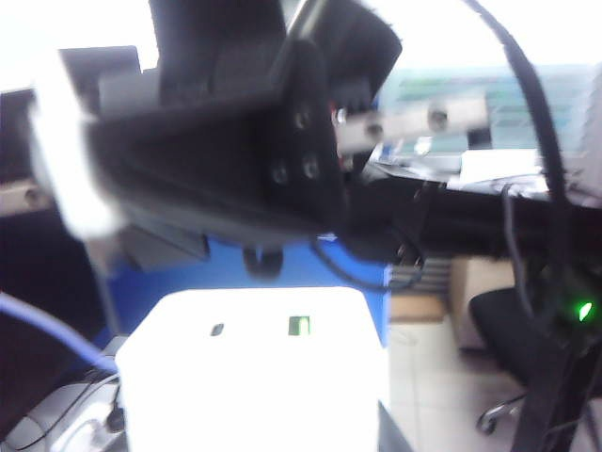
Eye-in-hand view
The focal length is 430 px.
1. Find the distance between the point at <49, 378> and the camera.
0.553 m
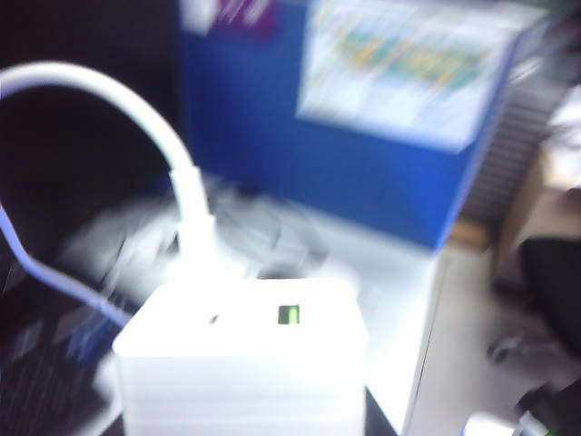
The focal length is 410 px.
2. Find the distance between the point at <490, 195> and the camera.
2.225 m
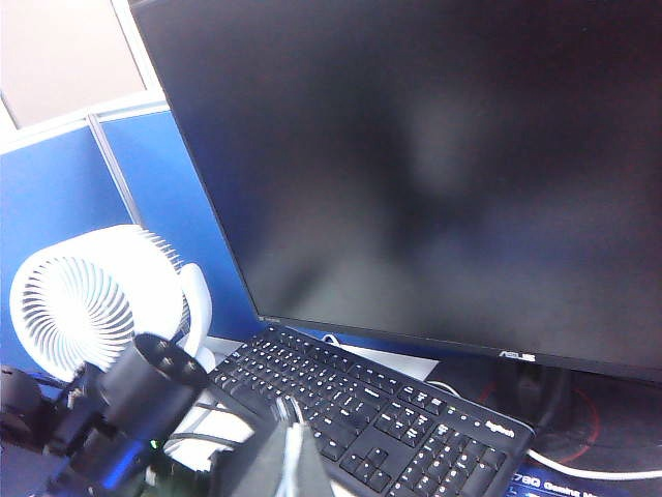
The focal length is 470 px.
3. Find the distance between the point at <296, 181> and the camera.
0.431 m
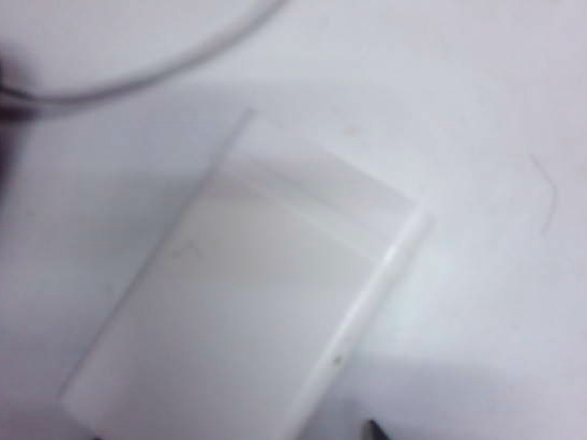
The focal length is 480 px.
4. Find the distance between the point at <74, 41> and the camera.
0.138 m
